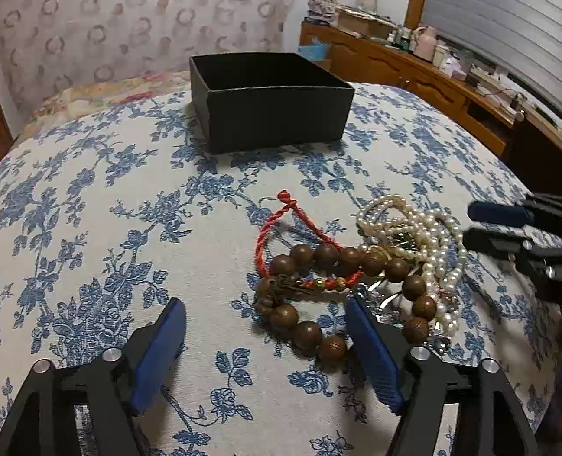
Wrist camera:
In camera coordinates, the wooden sideboard at [419, 71] has a depth of 112.8 centimetres.
The camera's distance to the black open box at [271, 114] comes out to 19.7 centimetres.
Measured from the camera, the farther of pixel [323, 50] and pixel [186, 385] is pixel [323, 50].
The camera sees pixel [431, 95] at a depth of 112.3 centimetres.
